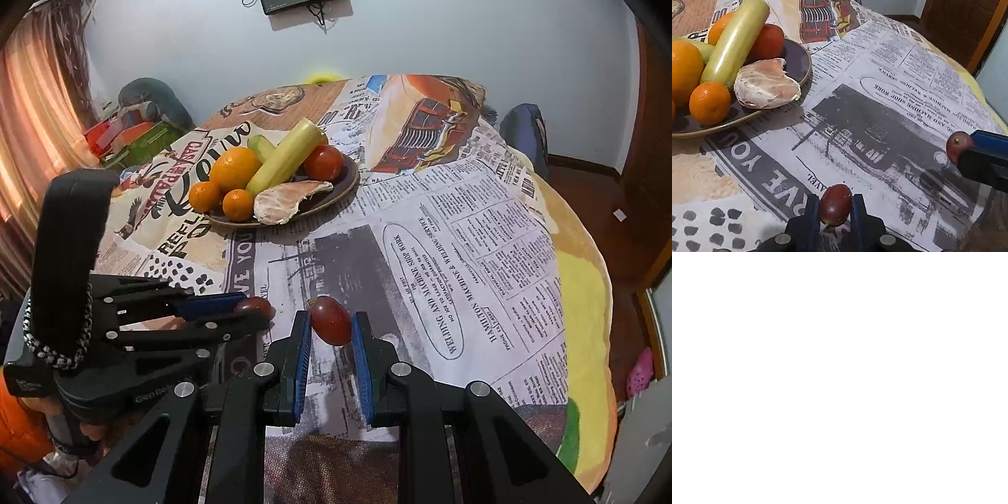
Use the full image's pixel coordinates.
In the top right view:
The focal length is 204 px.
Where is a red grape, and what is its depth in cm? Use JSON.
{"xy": [836, 204], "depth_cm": 11.4}
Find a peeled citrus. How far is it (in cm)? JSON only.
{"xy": [767, 88], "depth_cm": 12.9}
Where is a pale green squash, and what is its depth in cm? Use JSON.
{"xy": [735, 42], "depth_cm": 14.8}
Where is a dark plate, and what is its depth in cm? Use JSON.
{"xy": [800, 57], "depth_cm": 20.4}
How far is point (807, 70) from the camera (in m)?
0.181
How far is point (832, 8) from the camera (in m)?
0.316
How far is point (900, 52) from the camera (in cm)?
25.0
